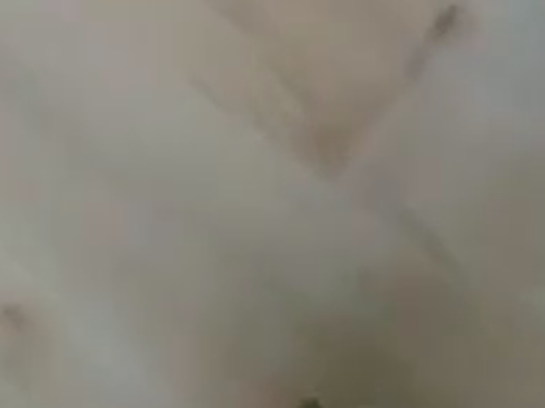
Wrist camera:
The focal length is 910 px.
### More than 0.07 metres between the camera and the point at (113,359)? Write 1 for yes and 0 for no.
1

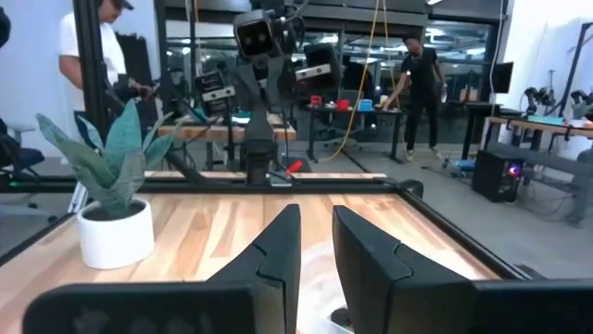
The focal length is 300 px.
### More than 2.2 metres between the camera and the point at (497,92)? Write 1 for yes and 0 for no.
1

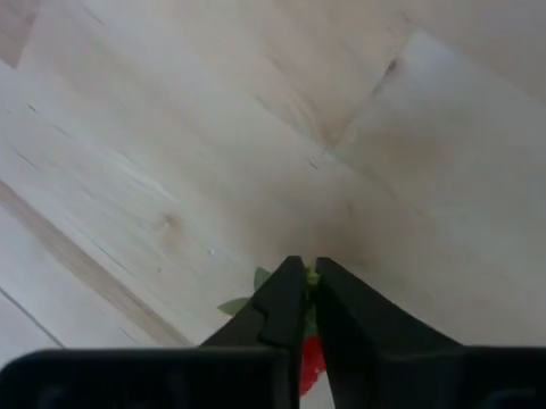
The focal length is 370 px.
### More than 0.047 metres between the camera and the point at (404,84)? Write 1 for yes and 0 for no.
1

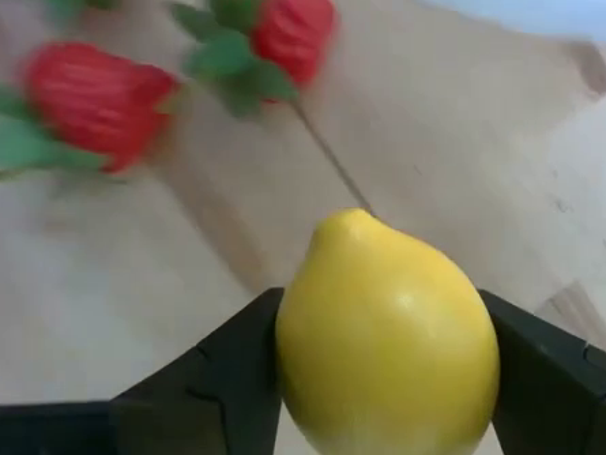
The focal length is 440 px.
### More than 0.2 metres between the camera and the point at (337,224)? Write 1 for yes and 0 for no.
0

